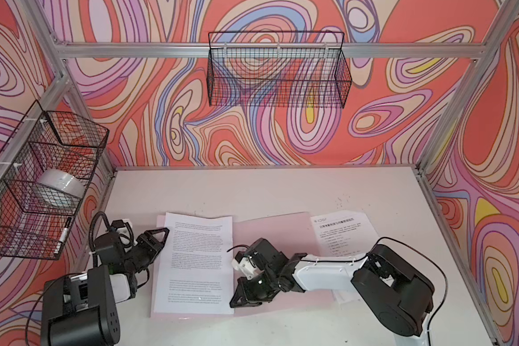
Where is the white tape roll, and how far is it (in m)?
(54, 185), 0.720 m
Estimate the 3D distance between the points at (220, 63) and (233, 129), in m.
0.238
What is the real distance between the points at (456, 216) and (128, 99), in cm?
114.7
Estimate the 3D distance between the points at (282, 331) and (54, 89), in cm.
90.4
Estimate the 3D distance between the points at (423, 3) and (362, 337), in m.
0.890
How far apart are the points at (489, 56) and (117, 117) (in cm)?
115.0
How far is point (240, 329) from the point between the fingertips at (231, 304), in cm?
6.7
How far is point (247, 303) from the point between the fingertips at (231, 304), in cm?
10.3
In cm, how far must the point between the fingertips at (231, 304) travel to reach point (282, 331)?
15.2
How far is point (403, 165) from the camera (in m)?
1.287
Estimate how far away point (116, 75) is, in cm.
99.8
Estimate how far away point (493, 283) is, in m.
0.914
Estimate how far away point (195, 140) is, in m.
1.187
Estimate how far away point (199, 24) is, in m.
0.897
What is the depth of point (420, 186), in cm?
120.6
